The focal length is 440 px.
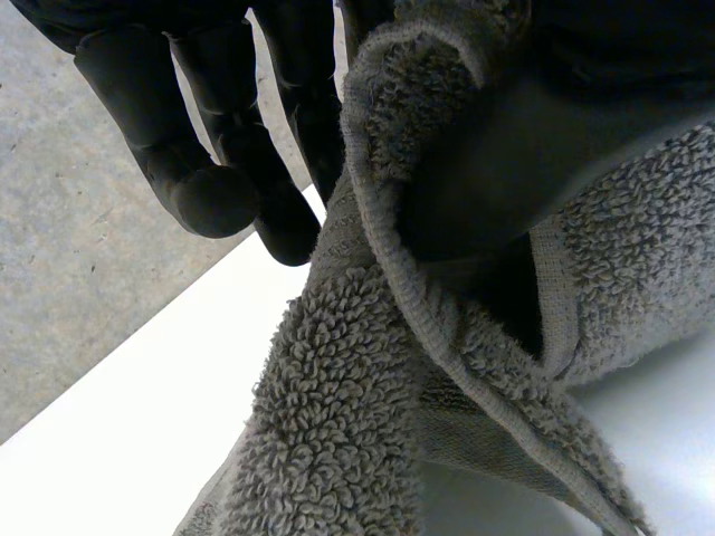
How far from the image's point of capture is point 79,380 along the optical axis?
57.5cm

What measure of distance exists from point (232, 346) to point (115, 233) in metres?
0.293

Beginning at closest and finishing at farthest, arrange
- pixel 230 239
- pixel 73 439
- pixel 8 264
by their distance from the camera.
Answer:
pixel 73 439
pixel 8 264
pixel 230 239

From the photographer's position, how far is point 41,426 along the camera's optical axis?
518 mm

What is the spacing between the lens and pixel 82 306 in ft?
1.875

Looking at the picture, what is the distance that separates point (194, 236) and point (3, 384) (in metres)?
0.295

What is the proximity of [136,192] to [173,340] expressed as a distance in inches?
8.71

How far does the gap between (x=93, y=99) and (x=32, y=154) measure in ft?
0.322

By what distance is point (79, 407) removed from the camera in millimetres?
499

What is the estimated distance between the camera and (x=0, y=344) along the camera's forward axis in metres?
0.534

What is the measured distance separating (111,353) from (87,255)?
5.41 inches

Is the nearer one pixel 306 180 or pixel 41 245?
pixel 41 245

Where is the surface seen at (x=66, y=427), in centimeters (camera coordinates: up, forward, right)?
(-17.1, 47.6, -32.0)

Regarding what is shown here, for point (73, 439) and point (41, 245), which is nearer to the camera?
point (73, 439)

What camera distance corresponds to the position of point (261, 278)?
1.627 ft

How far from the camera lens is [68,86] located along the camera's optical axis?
53.2 centimetres

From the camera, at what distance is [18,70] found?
0.506m

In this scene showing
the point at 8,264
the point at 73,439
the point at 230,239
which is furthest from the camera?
the point at 230,239

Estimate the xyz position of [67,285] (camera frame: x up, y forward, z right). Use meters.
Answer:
(-0.018, 0.560, -0.375)

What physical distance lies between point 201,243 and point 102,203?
5.33 inches

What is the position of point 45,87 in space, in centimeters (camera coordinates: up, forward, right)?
(22.1, 52.0, -37.5)

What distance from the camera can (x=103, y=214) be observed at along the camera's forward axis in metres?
0.569

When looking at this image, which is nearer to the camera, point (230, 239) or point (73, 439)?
point (73, 439)
